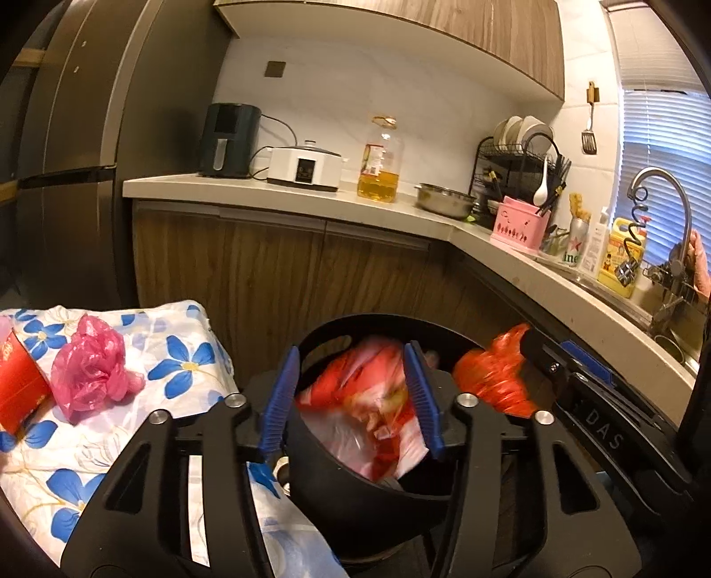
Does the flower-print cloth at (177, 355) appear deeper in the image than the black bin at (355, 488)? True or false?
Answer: True
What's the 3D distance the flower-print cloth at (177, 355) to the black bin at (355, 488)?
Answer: Around 26.4 cm
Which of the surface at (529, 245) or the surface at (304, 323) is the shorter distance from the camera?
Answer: The surface at (529, 245)
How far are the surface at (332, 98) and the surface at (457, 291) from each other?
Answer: Around 98.3 cm
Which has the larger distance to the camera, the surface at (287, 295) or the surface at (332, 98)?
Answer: The surface at (332, 98)
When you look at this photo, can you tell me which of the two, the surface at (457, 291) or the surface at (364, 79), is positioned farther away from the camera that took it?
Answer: The surface at (364, 79)
